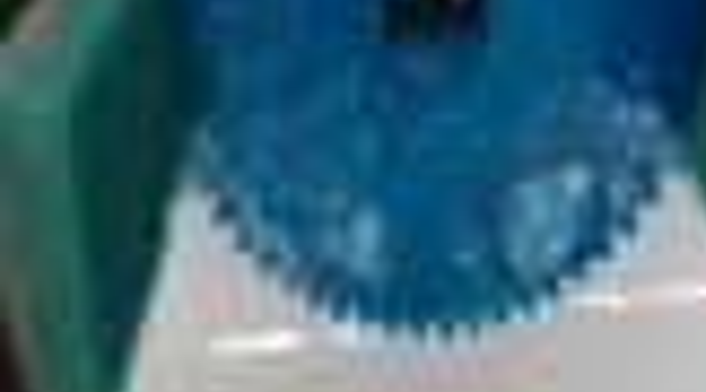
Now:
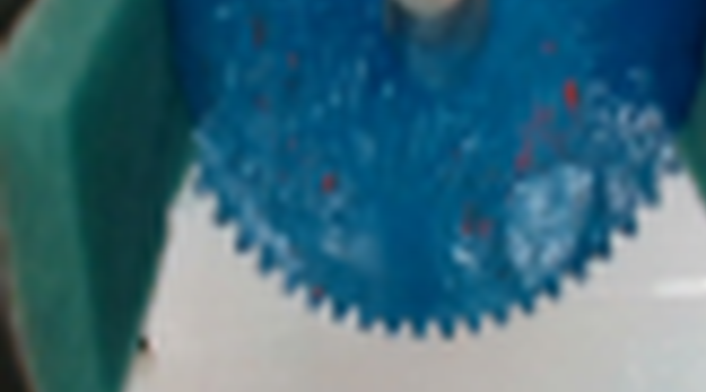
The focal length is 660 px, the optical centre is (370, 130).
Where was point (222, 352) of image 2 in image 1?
[235, 356]
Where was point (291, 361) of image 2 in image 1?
[305, 363]
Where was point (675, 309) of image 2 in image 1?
[682, 301]
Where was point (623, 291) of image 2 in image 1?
[631, 285]
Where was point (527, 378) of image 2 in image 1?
[539, 374]
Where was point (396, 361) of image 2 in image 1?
[410, 360]
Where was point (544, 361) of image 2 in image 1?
[556, 356]
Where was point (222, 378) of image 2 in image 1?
[235, 382]
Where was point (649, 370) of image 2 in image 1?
[658, 362]
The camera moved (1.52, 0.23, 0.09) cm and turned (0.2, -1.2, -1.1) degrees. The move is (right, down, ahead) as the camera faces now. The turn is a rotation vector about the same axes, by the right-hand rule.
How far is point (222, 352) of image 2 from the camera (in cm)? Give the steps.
Match in image 1: (235, 356)
Lens distortion: too large to triangulate
Depth by eye ≈ 43.6 cm
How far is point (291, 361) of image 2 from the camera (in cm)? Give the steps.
Match in image 1: (305, 363)
Lens distortion: too large to triangulate
Depth by eye ≈ 43.5 cm
